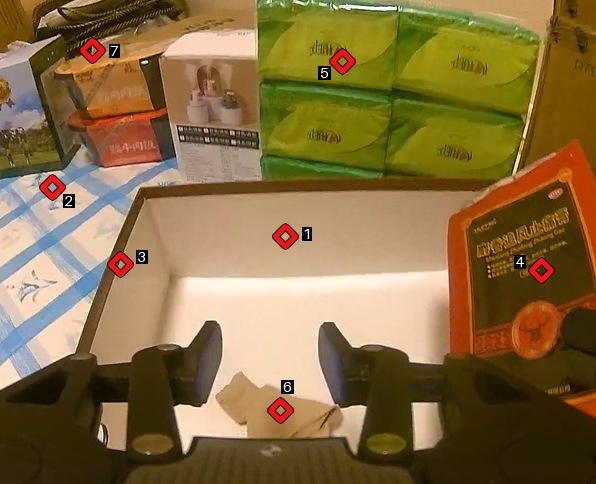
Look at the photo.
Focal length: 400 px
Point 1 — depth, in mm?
About 360 millimeters.
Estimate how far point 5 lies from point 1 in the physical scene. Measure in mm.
About 171 millimeters.
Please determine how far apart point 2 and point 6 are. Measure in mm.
About 491 millimeters.
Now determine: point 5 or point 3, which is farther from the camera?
Point 5.
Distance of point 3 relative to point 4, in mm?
About 274 millimeters.
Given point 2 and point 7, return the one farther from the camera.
Point 7.
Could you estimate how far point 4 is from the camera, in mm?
About 183 millimeters.
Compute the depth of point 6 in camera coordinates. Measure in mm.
About 279 millimeters.
